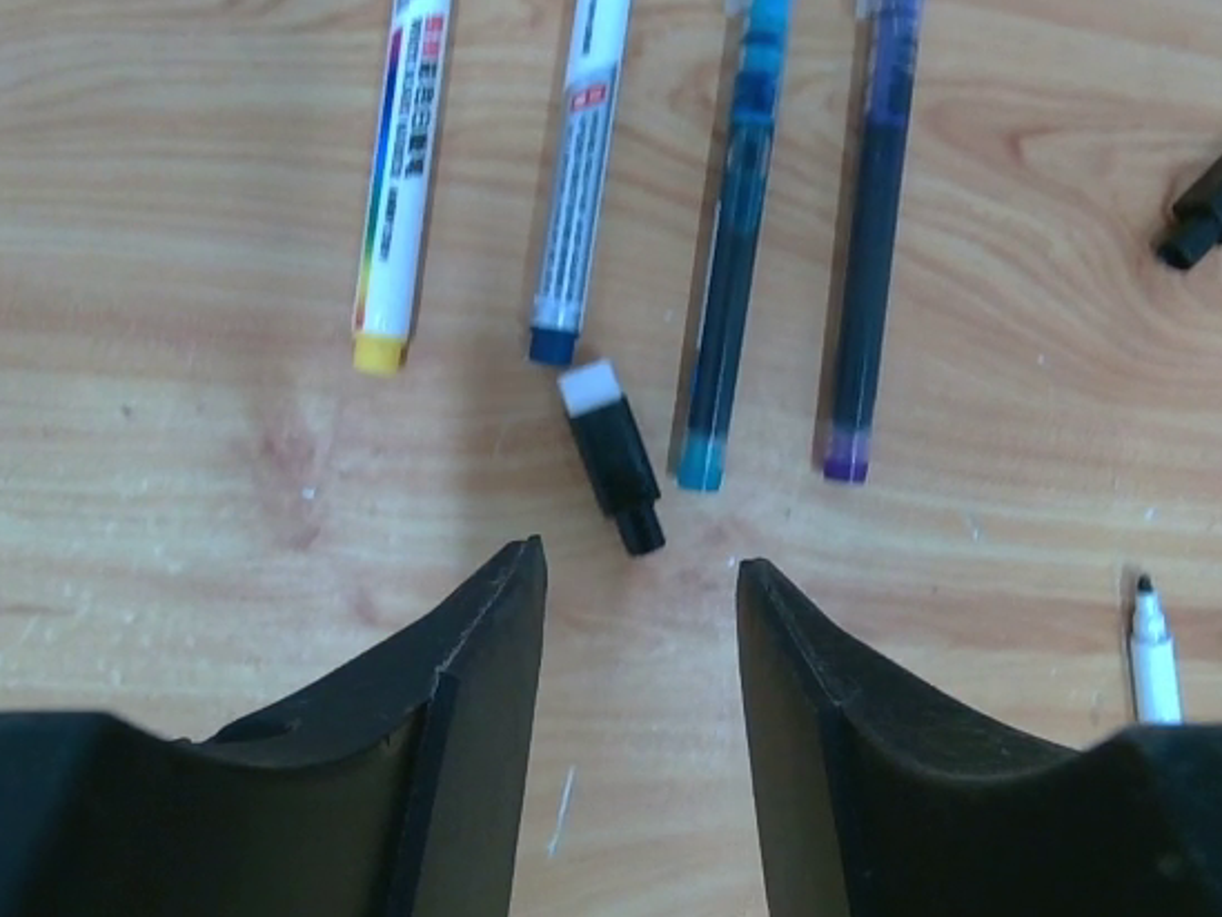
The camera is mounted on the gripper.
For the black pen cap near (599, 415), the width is 1.3 cm.
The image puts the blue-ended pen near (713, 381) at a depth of 18.1 cm.
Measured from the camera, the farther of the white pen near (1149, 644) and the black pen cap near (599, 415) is the white pen.
